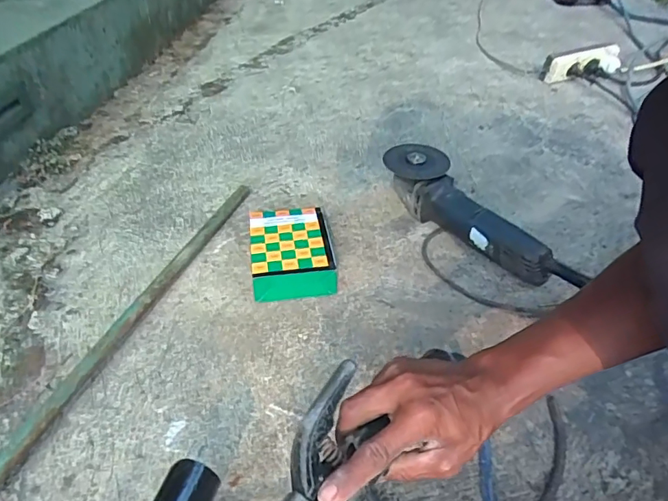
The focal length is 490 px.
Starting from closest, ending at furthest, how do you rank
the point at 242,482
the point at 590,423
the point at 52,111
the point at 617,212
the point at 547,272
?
the point at 242,482 → the point at 590,423 → the point at 547,272 → the point at 617,212 → the point at 52,111

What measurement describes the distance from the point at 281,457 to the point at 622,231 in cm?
62.6

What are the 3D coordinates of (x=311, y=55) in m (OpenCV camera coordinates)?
(-0.072, -0.598, 1.506)

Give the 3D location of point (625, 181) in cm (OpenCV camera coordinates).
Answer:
(51.0, -12.1, 91.1)

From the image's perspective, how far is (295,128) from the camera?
42.90 inches

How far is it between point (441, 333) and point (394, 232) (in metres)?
0.215

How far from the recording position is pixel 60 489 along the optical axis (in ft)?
1.521

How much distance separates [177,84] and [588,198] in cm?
103.1

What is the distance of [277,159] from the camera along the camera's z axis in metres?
0.976

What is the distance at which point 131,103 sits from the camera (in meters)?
1.176

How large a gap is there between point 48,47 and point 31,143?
0.202 metres

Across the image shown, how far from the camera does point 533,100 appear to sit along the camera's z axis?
1.192 metres

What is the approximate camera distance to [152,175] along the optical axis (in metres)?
0.925

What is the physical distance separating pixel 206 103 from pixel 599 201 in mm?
876

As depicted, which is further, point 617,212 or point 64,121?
point 64,121

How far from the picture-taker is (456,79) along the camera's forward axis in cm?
133.8

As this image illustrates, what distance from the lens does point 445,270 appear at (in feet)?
2.365

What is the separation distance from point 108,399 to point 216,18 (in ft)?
5.255

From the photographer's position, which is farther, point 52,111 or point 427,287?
point 52,111

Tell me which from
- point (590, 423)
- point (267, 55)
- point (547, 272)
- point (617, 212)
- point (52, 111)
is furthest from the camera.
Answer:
point (267, 55)

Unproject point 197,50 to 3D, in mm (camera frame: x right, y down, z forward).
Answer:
(-435, -636, 1526)

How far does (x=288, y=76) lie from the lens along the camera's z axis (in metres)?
1.347
